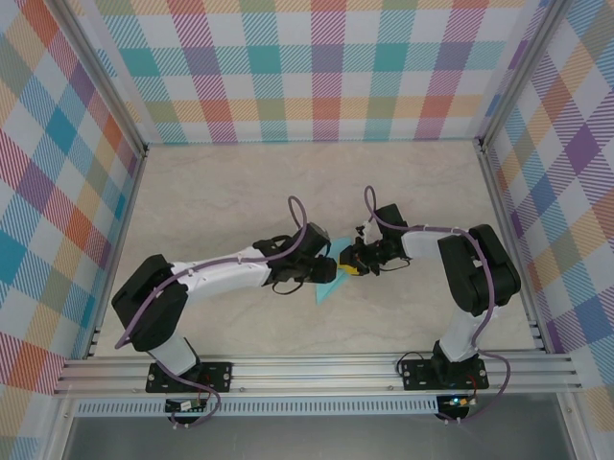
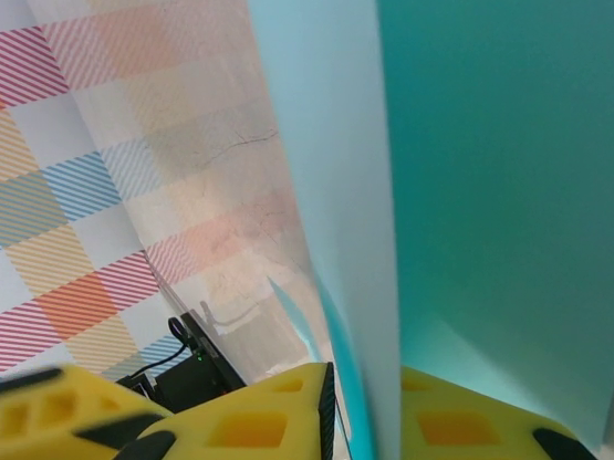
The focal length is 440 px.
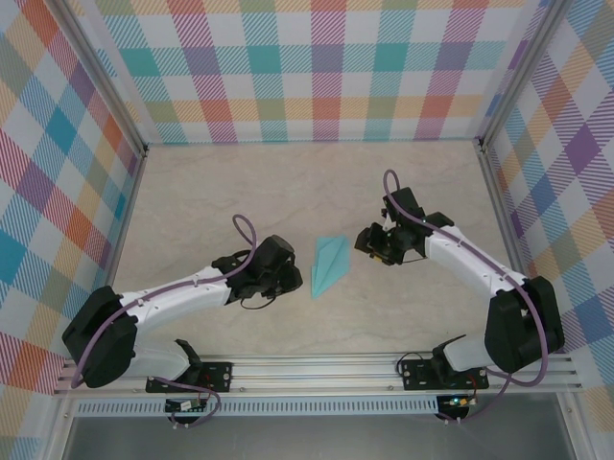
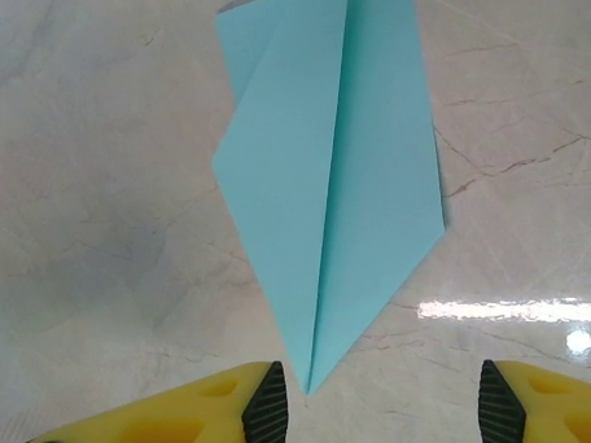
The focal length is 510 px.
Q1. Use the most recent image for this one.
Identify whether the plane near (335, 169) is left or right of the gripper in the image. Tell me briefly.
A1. Confirmed: left.

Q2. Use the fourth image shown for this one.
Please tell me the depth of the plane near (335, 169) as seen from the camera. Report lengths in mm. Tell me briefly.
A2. It's roughly 216 mm from the lens.

